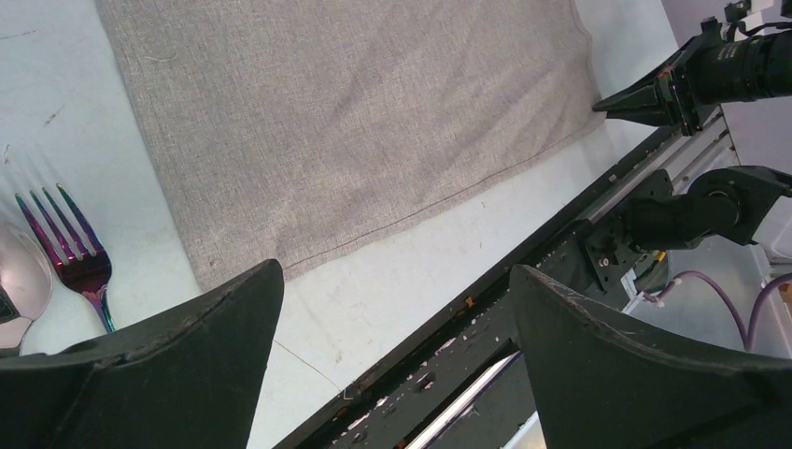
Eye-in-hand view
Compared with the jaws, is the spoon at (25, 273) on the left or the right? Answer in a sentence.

Relative to the end effector, the spoon at (25, 273) falls on the left.

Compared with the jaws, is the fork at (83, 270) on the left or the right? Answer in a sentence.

Relative to the end effector, the fork at (83, 270) falls on the left.

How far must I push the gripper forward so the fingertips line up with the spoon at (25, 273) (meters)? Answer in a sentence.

Along the gripper's pointing direction, the spoon at (25, 273) lies ahead of the fingertips by 0.044 meters.

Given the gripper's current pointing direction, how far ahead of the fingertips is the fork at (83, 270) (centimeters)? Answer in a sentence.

In the gripper's forward direction, the gap from the tips to the fork at (83, 270) measures 5.2 centimeters.

